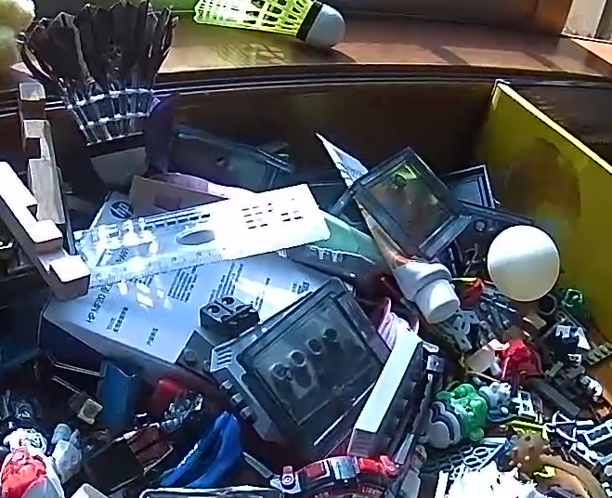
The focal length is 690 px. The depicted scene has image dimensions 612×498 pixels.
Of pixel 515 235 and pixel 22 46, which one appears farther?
pixel 515 235

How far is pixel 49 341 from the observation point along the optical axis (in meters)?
0.26

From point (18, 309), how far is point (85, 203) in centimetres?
6.7

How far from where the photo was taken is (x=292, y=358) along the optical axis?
0.26 metres

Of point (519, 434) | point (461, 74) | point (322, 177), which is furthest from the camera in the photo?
point (461, 74)

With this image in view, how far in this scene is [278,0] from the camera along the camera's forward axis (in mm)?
388

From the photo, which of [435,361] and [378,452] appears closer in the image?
[378,452]

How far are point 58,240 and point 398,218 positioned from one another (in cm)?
16.1

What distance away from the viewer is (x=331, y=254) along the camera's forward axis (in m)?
0.31

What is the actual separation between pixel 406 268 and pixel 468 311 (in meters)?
0.06

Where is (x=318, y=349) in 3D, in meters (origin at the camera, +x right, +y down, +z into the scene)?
(0.005, 0.039, 0.268)

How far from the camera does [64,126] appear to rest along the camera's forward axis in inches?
11.67

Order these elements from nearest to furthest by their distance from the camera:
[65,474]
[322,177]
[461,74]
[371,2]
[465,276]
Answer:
1. [65,474]
2. [322,177]
3. [465,276]
4. [461,74]
5. [371,2]

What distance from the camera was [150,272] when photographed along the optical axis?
0.27 m

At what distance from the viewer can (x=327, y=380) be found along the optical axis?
0.26m

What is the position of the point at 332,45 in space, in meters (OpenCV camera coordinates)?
(0.019, -0.123, 0.407)

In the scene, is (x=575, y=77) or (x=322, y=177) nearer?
(x=322, y=177)

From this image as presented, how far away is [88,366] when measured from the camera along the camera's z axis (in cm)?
26.0

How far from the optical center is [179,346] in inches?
10.21

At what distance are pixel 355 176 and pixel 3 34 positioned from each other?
0.604 feet

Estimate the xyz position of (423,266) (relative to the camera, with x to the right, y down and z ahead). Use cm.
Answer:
(5.4, 0.7, 31.3)

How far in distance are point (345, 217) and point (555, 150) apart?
167 mm

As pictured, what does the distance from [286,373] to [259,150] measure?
0.13m
